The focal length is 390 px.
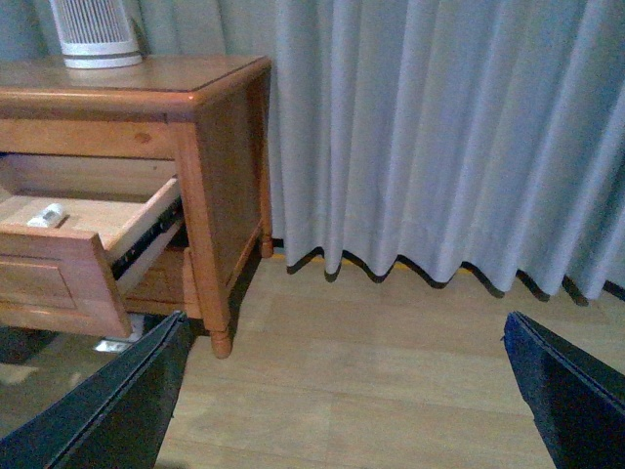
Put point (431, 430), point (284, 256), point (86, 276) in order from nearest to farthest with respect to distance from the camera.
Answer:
point (86, 276) → point (431, 430) → point (284, 256)

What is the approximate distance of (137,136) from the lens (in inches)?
20.23

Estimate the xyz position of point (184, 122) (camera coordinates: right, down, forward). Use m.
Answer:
(-0.165, -0.149, 0.495)

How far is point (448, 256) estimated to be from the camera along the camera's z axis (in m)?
0.90

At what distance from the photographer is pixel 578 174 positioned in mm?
774

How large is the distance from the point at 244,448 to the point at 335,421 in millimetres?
156

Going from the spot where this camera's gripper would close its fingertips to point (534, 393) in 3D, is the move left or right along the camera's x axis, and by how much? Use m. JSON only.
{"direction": "right", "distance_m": 0.043}

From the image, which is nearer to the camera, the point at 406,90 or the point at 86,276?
the point at 86,276

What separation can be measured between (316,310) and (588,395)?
0.85 metres

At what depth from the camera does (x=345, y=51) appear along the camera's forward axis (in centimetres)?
72.0

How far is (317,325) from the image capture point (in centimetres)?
86.2

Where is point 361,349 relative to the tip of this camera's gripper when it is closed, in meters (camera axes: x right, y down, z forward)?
(0.093, 0.205, 0.704)

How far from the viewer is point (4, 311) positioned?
434mm

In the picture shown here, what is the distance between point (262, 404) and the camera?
692mm

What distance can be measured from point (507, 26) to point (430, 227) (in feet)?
1.41

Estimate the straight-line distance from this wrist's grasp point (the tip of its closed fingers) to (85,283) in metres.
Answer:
0.38

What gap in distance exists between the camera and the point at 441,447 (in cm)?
62.4

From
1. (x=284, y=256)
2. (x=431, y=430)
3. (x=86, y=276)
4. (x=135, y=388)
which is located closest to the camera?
(x=135, y=388)

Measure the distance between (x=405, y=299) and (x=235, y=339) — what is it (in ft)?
1.35

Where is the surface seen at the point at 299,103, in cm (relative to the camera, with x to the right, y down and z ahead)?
(-2.8, -28.0, 79.8)

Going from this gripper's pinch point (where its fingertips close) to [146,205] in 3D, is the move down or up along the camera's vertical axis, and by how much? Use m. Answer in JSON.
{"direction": "up", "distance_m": 0.066}

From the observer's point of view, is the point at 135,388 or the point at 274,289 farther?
the point at 274,289

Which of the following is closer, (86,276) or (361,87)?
(86,276)

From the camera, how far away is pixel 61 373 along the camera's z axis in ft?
2.42

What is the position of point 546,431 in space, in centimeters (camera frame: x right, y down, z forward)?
(5.2, 4.3, 8.5)

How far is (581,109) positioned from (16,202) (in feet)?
3.32

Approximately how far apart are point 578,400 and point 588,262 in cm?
98.5
